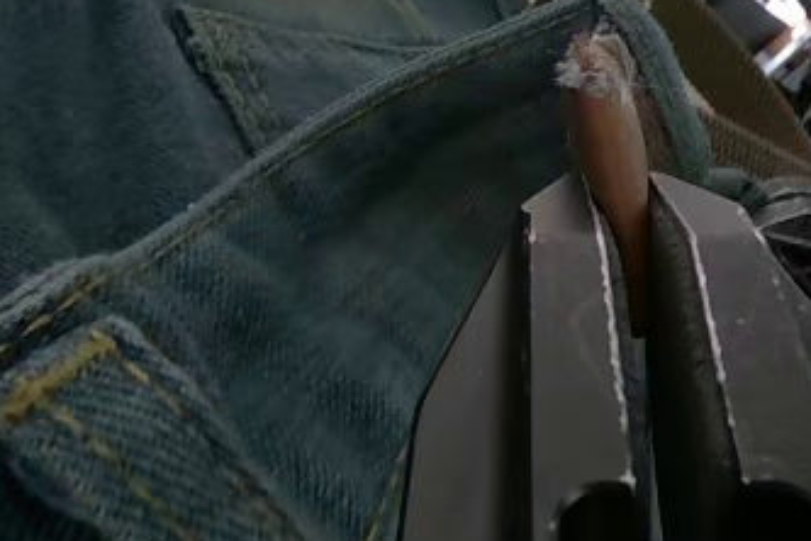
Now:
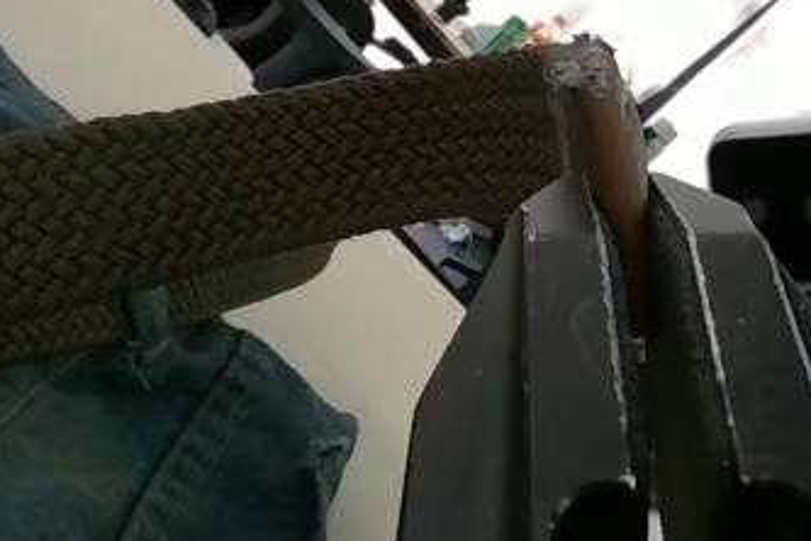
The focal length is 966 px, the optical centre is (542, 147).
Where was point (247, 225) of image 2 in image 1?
moved
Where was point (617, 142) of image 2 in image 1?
moved
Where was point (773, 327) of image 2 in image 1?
on the gripper
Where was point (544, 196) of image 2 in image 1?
on the gripper
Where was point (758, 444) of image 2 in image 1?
on the gripper
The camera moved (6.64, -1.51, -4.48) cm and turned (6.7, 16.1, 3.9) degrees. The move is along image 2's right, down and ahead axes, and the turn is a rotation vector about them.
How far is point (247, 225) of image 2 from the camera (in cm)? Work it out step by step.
In image 1: it moved, so can't triangulate
Estimated depth ≈ 17.9 cm
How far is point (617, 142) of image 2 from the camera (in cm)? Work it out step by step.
In image 1: it moved, so can't triangulate
Estimated depth ≈ 8.9 cm
